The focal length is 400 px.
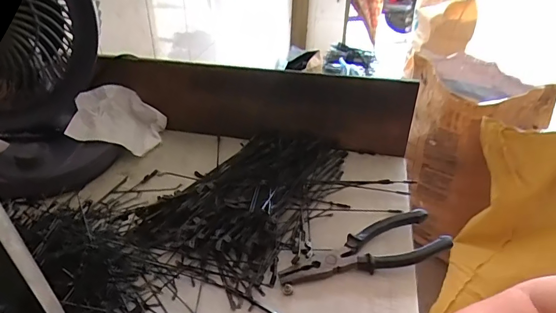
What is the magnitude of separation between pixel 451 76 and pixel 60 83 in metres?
1.112

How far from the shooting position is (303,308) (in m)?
0.372

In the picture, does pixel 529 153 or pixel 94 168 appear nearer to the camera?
pixel 94 168

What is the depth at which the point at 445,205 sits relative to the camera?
1217 millimetres

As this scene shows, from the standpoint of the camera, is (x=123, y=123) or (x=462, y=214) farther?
(x=462, y=214)

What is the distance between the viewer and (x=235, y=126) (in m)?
0.589

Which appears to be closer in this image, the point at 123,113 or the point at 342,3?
the point at 123,113

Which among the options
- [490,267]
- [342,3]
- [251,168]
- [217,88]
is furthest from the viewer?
[342,3]

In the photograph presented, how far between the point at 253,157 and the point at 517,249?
789mm

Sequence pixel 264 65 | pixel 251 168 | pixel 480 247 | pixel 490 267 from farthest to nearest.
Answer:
pixel 264 65
pixel 480 247
pixel 490 267
pixel 251 168

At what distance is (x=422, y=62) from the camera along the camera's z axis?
3.682 ft

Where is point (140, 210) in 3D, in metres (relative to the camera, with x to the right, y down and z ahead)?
(-0.159, 0.062, 0.458)

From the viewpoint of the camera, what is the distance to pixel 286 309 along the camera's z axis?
0.369 metres

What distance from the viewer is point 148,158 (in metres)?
0.558

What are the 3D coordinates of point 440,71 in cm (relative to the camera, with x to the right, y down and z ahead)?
(48.8, -25.4, 119.3)

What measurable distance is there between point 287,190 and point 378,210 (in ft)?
0.367

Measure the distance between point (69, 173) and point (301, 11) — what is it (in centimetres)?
218.6

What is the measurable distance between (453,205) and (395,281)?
91.3 centimetres

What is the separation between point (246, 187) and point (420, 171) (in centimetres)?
86.8

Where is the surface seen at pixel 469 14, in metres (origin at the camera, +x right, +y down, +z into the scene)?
(0.859, -0.637, 1.783)

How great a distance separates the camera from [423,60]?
3.662ft

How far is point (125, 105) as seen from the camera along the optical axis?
0.601 metres

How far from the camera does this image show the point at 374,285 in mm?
397
